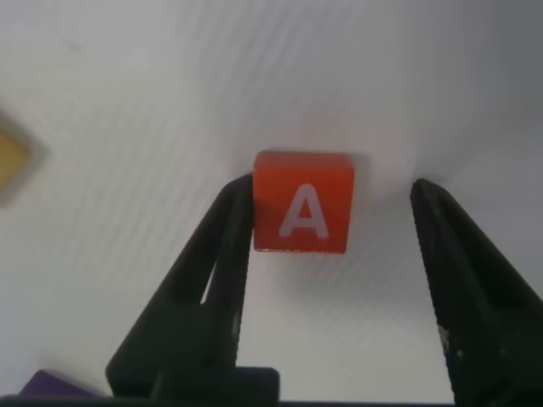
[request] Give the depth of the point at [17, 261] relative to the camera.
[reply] 144mm
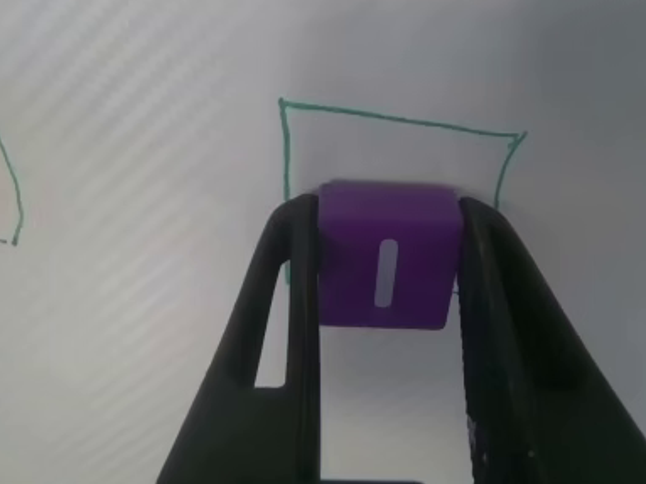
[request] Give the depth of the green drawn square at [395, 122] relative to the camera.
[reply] 118mm
